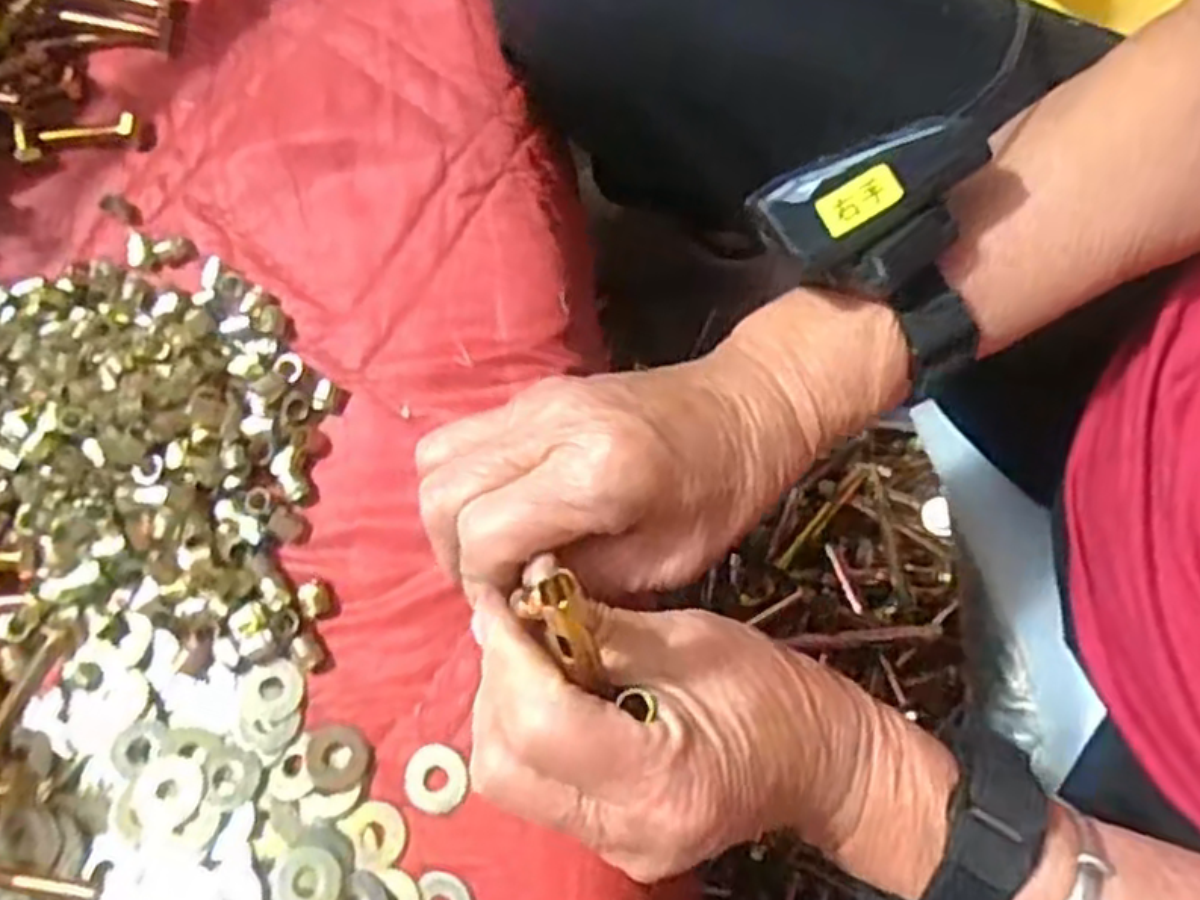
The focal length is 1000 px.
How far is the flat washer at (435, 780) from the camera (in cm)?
34.3
